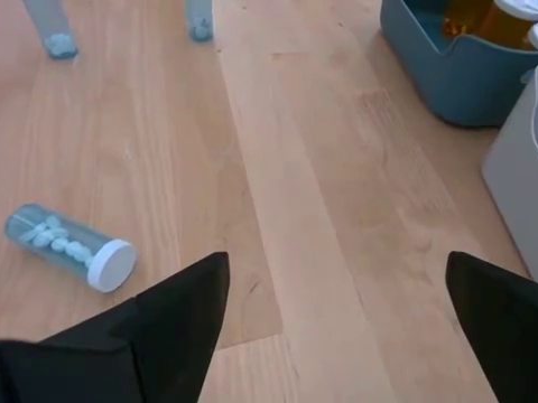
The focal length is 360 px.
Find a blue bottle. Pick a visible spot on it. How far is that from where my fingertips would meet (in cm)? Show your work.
Where the fingertips would meet: pixel (336, 265), depth ≈ 10.9 cm
Blue bottle: pixel (52, 31), depth ≈ 27.6 cm
Ahead = object depth − fingertip depth = 27.6 − 10.9 = 16.7 cm
Right of the fingertips ≈ -20.2 cm
Down from the fingertips ≈ -15.1 cm
Distance = √(ahead² + right² + down²) = √(16.7² + (-20.2)² + (-15.1)²) = 30.2 cm
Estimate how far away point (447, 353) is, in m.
0.195
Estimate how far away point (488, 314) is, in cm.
8.5
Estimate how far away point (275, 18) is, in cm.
37.3
